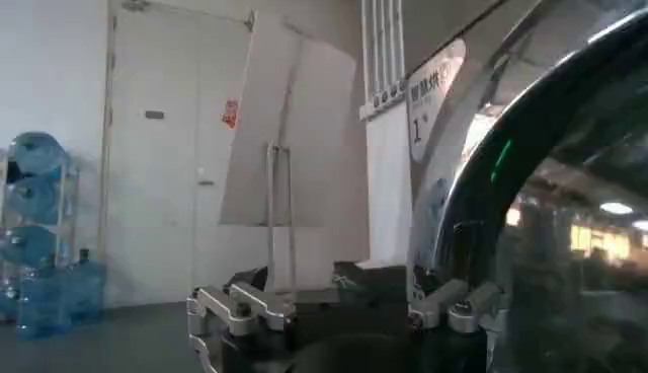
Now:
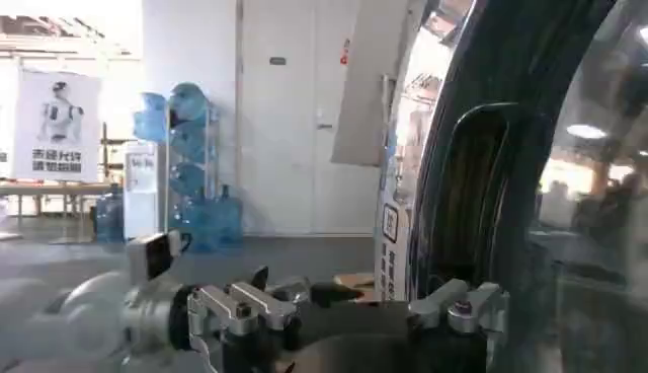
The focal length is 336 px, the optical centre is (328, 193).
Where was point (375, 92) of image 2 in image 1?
[260, 157]
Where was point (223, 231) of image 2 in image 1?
[78, 306]
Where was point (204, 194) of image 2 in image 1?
[54, 261]
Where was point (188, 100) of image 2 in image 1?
[37, 152]
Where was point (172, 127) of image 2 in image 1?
[10, 182]
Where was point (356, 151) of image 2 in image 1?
[243, 212]
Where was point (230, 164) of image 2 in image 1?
[92, 225]
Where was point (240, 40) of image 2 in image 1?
[110, 90]
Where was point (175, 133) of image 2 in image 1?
[14, 189]
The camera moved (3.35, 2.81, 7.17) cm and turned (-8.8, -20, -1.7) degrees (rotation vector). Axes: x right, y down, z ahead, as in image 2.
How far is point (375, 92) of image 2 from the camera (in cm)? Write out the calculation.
Same point in image 1: (260, 157)
Lens distortion: small
Corrected for the turn = (260, 157) rotated by (8.8, 20, 1.7) degrees = (380, 103)
Shift in y = 103 - 92 = 11 px
Pixels from centre = 103 - 193 = -90 px
Depth = (focal length * move down - pixels from centre * move ahead) / shift = (336 * 2.81 - (-90) * 7.17) / 11 = (944.16 - (-645.3)) / 11 = 1589.46 / 11 = 144.5 cm
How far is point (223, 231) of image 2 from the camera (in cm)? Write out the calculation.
Same point in image 1: (78, 306)
Lens distortion: small
Corrected for the turn = (78, 306) rotated by (8.8, 20, 1.7) degrees = (231, 233)
Shift in x = 231 - 223 = 8 px, too small to triangulate
Estimated depth ≈ 318.2 cm
